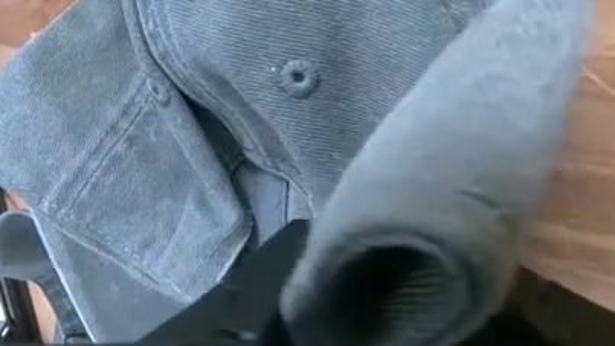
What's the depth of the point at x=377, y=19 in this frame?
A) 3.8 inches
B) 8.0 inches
A

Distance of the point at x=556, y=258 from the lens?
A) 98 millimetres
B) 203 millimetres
A

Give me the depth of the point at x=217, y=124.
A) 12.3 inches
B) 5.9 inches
B

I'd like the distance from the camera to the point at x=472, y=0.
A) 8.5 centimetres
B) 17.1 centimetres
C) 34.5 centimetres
A

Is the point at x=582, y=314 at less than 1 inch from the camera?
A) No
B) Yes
A

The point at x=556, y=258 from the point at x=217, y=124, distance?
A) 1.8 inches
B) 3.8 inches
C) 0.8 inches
B

